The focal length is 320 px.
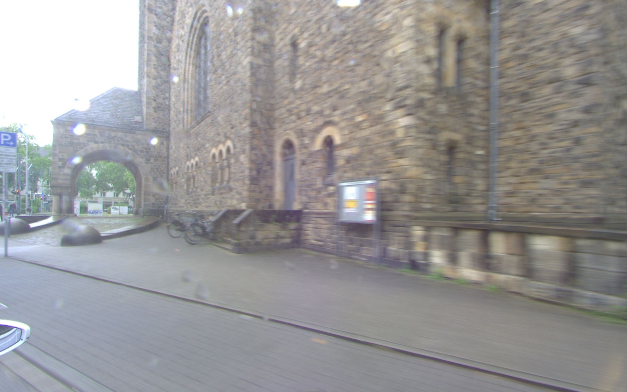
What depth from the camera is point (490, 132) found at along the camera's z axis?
8711 millimetres

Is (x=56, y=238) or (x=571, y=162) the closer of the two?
(x=571, y=162)

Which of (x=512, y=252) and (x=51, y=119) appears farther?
(x=51, y=119)

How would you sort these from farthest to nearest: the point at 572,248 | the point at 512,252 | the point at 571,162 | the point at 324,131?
1. the point at 324,131
2. the point at 571,162
3. the point at 512,252
4. the point at 572,248

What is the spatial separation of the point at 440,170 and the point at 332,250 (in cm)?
352

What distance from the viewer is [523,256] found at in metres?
5.01

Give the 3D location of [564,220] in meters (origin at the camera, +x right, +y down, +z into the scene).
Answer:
(5.63, 0.39, 7.20)

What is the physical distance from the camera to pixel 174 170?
77.7 feet

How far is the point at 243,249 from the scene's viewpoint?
30.6 ft

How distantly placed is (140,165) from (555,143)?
985 inches

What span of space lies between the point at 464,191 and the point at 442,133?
158cm

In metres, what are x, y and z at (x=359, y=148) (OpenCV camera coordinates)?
(1.19, -1.35, 8.33)

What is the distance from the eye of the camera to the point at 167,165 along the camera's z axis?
25.1m

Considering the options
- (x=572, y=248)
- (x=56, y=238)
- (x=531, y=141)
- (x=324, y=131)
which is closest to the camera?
(x=572, y=248)

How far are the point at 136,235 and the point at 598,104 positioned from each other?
16.8 metres

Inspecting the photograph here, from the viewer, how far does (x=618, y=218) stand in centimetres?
726

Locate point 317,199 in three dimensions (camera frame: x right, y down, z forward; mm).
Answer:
(98, -81, 9821)

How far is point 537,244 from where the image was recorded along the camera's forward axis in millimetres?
4827

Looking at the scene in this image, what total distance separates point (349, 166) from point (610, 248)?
5597 mm

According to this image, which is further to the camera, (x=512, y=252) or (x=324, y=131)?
(x=324, y=131)

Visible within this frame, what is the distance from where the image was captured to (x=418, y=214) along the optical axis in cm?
704

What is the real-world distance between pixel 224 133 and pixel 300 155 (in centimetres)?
500

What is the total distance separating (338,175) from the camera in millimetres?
9123
